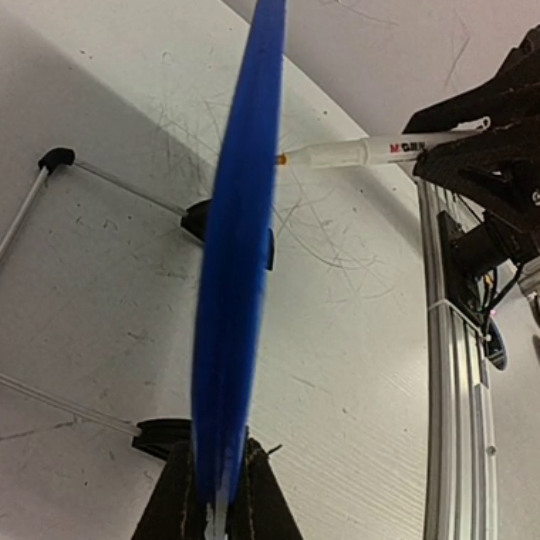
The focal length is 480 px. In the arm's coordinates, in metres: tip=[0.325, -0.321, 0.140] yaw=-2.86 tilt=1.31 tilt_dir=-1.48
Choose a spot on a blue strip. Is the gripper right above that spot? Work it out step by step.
Blue strip: pixel (247, 206)
Where the gripper would land: (37, 516)
Offset right in the image ≈ -0.038 m (measured parallel to the ground, though from here the point appears right of the landing spot)
Offset up in the image ≈ 0.004 m
Image right, in the arm's axes = (cos(yaw), sin(yaw)) = (cos(-2.86), sin(-2.86)) = (-0.961, -0.278)
Image up, in the arm's axes = (-sin(yaw), cos(yaw)) = (0.278, -0.961)
Move = offset right × image right + offset up × image up = -0.038 × (-0.961, -0.278) + 0.004 × (0.278, -0.961) = (0.038, 0.007) m
Target = tip + move = (0.325, -0.321) + (0.038, 0.007) = (0.363, -0.314) m
Distance to move = √(0.038² + 0.007²) = 0.039 m
Lined up (within 0.02 m)? 0.039 ≥ 0.02, so no
